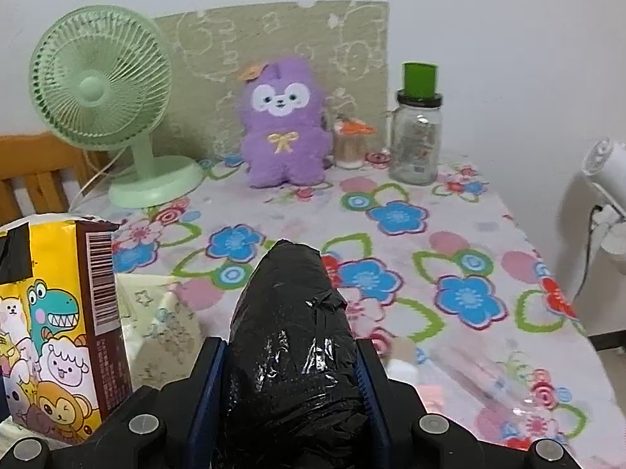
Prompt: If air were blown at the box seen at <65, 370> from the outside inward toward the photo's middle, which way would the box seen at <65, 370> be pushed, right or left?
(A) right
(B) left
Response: A

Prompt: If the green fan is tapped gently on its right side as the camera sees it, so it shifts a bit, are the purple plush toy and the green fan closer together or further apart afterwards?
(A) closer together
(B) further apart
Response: B

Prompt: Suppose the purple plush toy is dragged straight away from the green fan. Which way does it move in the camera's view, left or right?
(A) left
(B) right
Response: B

